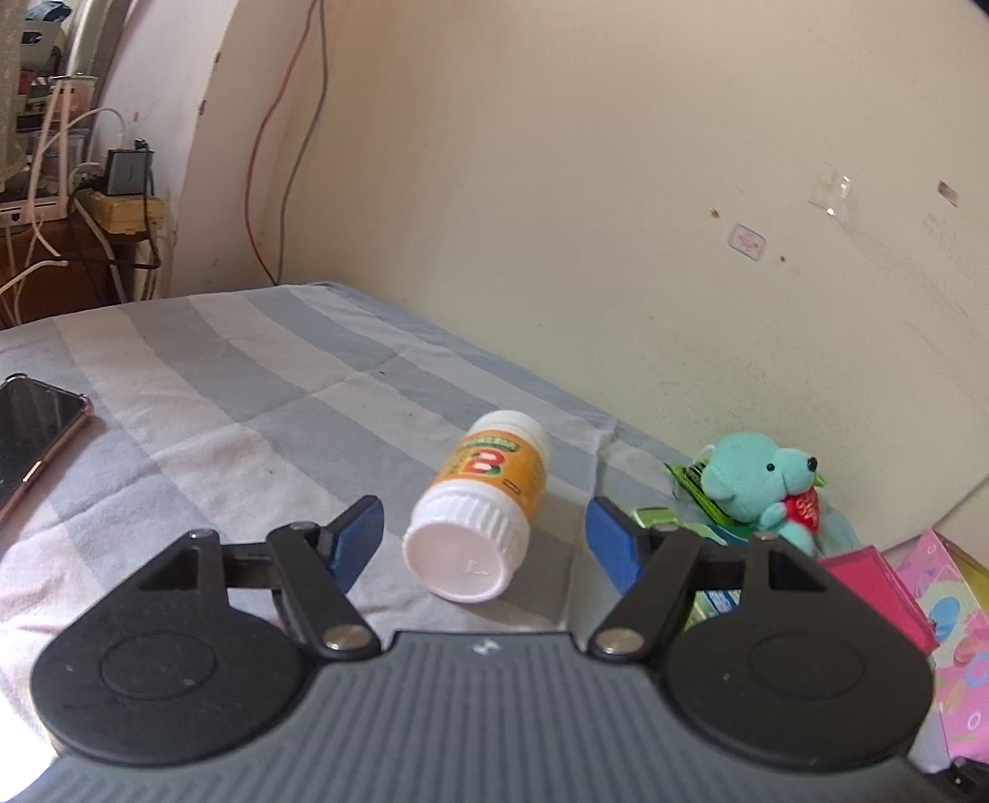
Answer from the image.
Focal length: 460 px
the white bottle at (x=465, y=545)_width: 4.6 cm.
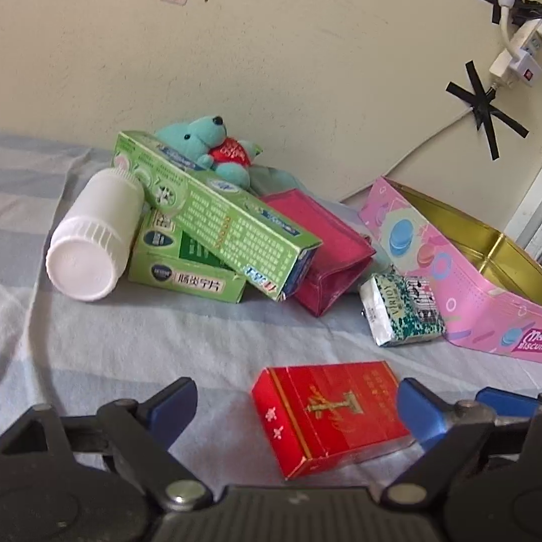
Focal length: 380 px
the green toothpaste box at (x=245, y=232)_width: 4.6 cm.
